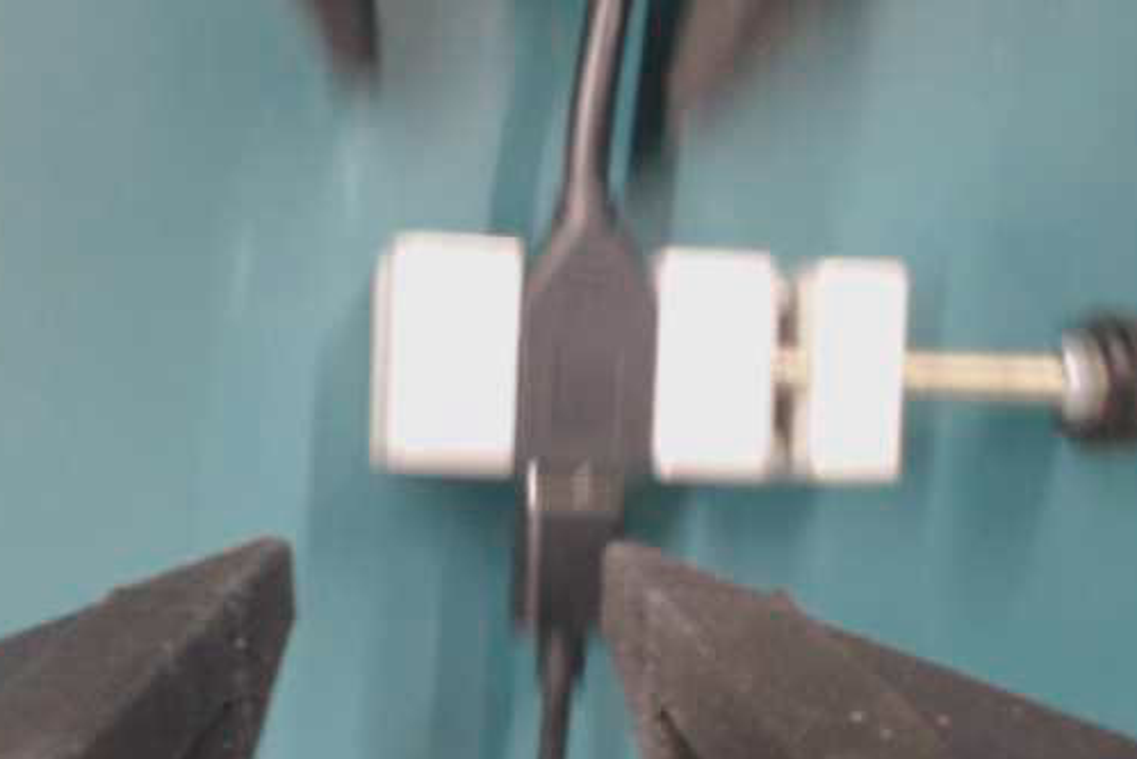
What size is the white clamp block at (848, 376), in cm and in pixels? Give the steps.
True span ≈ 2.6 cm
Endpoints: (845, 482), (853, 261)
Span in the image = √((853 - 845)² + (482 - 261)²) = 221 px
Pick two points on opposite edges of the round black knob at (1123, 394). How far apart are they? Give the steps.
True span ≈ 1.6 cm
Endpoints: (1122, 441), (1126, 318)
Span in the image = √((1126 - 1122)² + (441 - 318)²) = 123 px
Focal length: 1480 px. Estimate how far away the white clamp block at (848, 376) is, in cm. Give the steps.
Depth = focal length · true span / span in the image = 1480 · 2.6 / 221 = 17.4 cm
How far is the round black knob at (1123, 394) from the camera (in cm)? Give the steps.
Depth = focal length · true span / span in the image = 1480 · 1.6 / 123 = 19.3 cm
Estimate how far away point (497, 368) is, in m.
0.167
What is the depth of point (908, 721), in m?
0.093
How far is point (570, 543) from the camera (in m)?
0.173
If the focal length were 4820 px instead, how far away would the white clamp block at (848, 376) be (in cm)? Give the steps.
Depth = focal length · true span / span in the image = 4820 · 2.6 / 221 = 56.7 cm
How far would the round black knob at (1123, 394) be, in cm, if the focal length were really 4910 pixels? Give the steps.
Depth = focal length · true span / span in the image = 4910 · 1.6 / 123 = 63.9 cm
